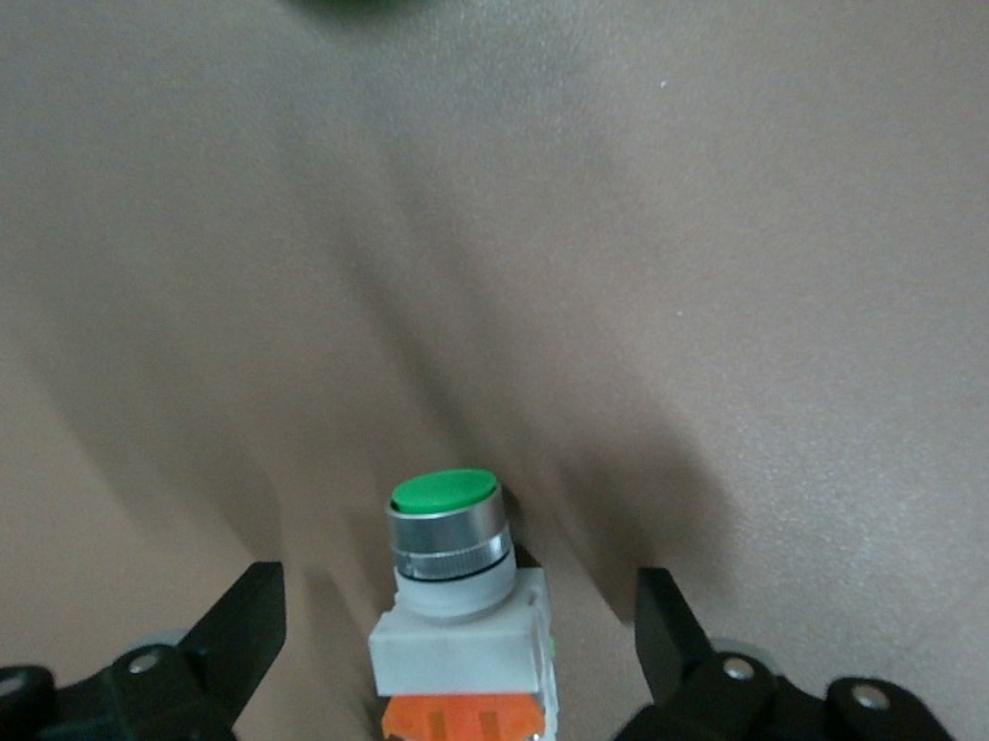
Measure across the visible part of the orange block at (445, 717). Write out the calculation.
Real size: about 3.5 cm
Edge pixels: (384, 717), (543, 717)
Apparent size = 543 - 384 = 159 px
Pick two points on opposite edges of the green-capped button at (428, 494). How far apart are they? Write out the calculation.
Real size: about 2.4 cm
Edge pixels: (392, 502), (497, 481)
Apparent size = sqrt((497 - 392)^2 + (502 - 481)^2) = 107 px
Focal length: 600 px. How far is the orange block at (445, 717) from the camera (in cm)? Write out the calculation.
Distance from the camera = focal length * real size / apparent size = 600 * 3.5 / 159 = 13.2 cm
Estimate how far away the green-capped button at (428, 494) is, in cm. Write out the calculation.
Distance from the camera = focal length * real size / apparent size = 600 * 2.4 / 107 = 13.5 cm
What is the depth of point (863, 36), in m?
0.122
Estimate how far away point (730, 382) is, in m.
0.137
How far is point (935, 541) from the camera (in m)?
0.135
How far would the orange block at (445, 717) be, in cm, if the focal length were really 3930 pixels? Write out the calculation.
Distance from the camera = focal length * real size / apparent size = 3930 * 3.5 / 159 = 86.5 cm
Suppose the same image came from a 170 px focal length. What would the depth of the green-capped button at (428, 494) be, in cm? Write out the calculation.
Distance from the camera = focal length * real size / apparent size = 170 * 2.4 / 107 = 3.8 cm
